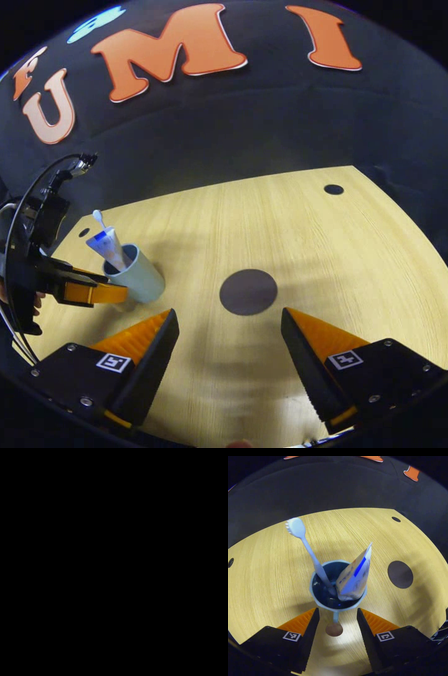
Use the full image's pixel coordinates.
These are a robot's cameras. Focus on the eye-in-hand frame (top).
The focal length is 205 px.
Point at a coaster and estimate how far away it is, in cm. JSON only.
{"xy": [248, 291], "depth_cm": 30.0}
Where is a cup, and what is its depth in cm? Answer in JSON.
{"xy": [140, 277], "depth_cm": 30.0}
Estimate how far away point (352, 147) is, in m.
0.43
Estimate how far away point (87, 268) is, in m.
0.49
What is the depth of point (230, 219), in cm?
46.0
